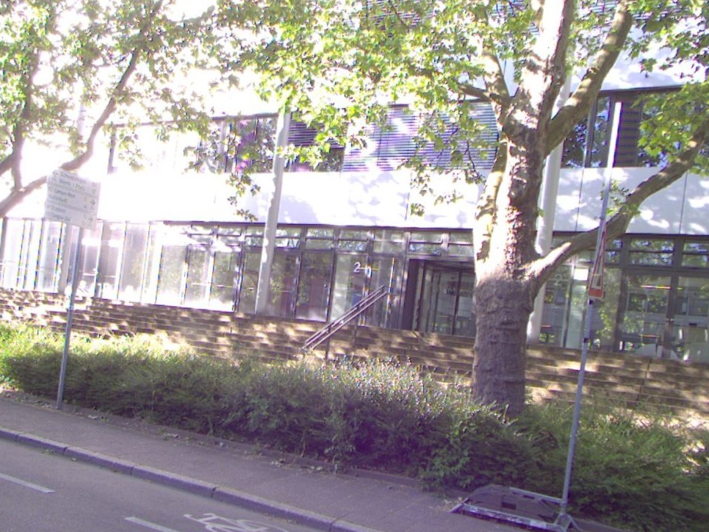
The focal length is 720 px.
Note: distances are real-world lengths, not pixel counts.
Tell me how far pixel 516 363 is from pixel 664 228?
12772 millimetres

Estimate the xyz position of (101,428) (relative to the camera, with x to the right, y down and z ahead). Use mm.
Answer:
(-3577, 2190, 9807)

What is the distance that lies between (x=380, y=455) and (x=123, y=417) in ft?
13.7

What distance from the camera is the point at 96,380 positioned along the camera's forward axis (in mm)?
10926

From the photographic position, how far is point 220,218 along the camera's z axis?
26.1 m

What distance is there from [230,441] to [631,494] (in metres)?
4.89

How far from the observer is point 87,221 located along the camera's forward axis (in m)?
11.1

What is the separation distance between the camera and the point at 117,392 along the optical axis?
10575mm

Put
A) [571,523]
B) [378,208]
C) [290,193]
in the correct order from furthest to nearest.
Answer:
[290,193]
[378,208]
[571,523]

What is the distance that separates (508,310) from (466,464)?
1850 millimetres

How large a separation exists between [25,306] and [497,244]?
1874 cm

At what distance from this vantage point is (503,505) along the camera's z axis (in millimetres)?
7289

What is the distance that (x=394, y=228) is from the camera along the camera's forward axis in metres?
23.4

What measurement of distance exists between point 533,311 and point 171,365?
5486 millimetres

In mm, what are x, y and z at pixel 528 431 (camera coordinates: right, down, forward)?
(2012, 1874, 8583)

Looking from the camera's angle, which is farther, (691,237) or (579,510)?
(691,237)

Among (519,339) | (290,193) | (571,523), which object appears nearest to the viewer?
(571,523)

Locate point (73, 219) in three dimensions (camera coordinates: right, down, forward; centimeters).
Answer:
(-431, -70, 1083)

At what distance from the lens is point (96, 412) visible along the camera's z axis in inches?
419

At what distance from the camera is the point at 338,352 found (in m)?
17.3

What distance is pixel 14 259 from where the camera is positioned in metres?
32.2

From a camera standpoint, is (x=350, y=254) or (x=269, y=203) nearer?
(x=269, y=203)
